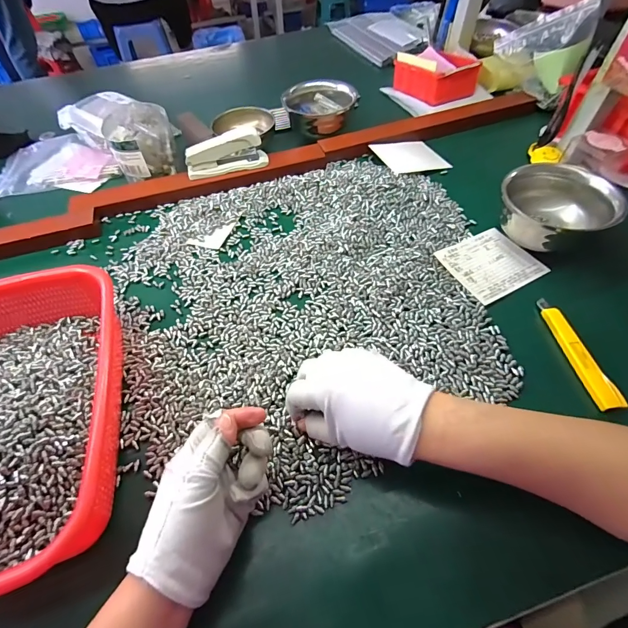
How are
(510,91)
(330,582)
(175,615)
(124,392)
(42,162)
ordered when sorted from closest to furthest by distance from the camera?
1. (175,615)
2. (330,582)
3. (124,392)
4. (42,162)
5. (510,91)

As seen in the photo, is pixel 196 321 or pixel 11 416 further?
pixel 196 321

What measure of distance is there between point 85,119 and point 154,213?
0.789 ft

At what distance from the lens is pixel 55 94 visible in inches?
67.81

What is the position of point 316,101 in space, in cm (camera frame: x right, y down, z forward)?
(0.4, -37.0, 61.1)

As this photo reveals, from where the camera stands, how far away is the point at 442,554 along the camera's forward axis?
281 mm

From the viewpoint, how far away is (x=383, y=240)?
476 mm

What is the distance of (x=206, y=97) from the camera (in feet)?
4.394

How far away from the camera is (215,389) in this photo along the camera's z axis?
0.345m

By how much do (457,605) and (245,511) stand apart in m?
0.173

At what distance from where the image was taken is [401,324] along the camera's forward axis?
396 mm

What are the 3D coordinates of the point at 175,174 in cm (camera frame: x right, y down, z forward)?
(-22.4, -22.5, 55.3)

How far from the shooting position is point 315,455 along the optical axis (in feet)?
1.025

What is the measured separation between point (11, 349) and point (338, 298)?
1.230 ft

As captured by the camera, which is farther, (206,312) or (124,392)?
(206,312)

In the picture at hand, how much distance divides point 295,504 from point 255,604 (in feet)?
0.237

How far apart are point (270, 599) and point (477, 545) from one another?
16.7 centimetres

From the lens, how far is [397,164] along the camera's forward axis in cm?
58.9

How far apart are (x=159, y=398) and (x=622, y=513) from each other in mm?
384

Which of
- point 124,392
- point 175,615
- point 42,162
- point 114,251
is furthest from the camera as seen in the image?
point 42,162

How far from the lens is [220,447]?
241 millimetres

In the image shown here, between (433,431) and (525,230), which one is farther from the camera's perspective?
(525,230)

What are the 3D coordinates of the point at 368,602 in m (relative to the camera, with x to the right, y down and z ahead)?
(0.039, 0.212, 0.257)
